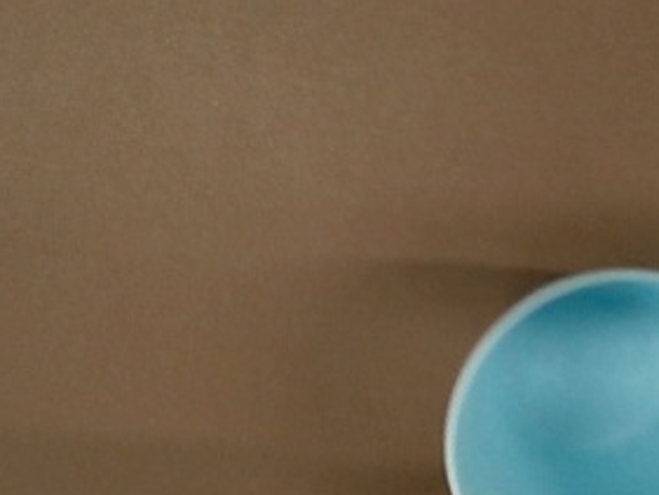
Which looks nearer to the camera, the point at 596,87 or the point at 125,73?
the point at 596,87

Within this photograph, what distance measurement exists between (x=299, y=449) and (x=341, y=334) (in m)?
0.038

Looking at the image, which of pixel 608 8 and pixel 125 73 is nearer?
pixel 608 8

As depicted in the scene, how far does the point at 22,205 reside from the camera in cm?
28.5

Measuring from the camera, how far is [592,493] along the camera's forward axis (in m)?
0.242

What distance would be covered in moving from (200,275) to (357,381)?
55 millimetres

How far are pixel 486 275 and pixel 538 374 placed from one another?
3.3cm

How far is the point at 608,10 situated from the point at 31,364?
0.650 feet

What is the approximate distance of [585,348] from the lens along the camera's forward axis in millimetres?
258

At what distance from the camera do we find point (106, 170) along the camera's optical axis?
28.0cm

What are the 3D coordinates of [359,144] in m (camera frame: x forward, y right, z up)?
(0.268, 0.010, 0.029)

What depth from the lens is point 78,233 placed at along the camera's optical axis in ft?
0.928

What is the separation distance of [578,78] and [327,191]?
0.259 ft

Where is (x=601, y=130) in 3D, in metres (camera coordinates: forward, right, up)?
(0.257, 0.078, 0.034)

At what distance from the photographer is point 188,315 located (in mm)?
279

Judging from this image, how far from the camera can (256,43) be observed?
271mm

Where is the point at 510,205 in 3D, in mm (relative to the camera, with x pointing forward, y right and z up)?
(262, 53, 12)

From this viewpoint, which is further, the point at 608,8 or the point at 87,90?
the point at 87,90

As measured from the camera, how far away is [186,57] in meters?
0.275

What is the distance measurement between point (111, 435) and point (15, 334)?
4.1cm

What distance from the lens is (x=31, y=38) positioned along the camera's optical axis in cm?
28.2
